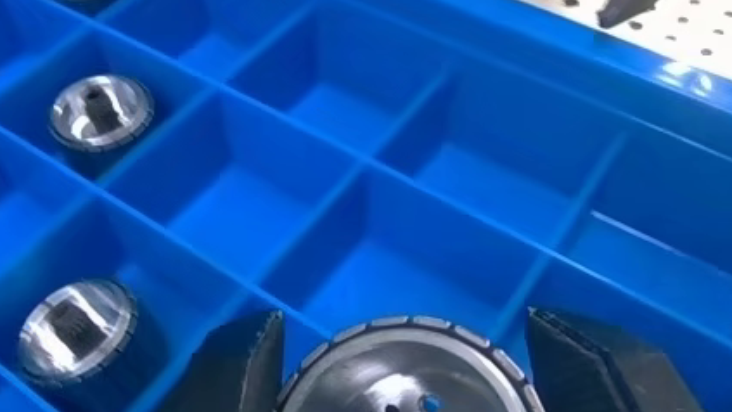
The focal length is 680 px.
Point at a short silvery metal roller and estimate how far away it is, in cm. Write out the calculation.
Location: (101, 115)
Edge pixels: (64, 148), (137, 81)
Span in pixels = √((137 - 64)² + (148 - 81)²) = 99 px
True span ≈ 3.3 cm
Distance = focal length × true span / span in pixels = 680 × 3.3 / 99 = 22.7 cm
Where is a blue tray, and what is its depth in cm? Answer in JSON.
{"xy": [386, 139], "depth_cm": 19.7}
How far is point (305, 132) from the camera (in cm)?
19.9
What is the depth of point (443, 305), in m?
0.197
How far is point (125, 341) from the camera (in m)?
0.177
